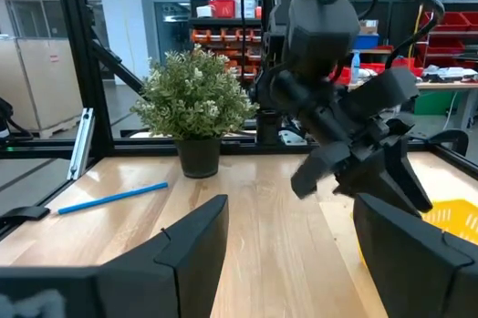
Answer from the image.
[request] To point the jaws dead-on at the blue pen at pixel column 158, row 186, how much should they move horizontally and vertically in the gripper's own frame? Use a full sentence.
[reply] The alignment correction needed for the blue pen at pixel column 158, row 186 in gripper coordinates is 18.9 centimeters left and 17.0 centimeters down.
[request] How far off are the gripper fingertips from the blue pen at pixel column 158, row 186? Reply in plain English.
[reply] Distance from the fingertips to the blue pen at pixel column 158, row 186: 43.5 centimeters.
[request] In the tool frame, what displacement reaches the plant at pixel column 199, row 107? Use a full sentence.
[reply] The TCP reaches the plant at pixel column 199, row 107 after a tool-frame translation of 10.7 centimeters left, 3.4 centimeters down and 34.6 centimeters forward.
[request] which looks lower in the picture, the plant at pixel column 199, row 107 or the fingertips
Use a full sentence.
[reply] The fingertips are lower in the picture.
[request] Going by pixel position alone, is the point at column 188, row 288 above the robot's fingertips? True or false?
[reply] False.
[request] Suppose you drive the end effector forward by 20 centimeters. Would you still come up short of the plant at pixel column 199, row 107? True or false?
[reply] True
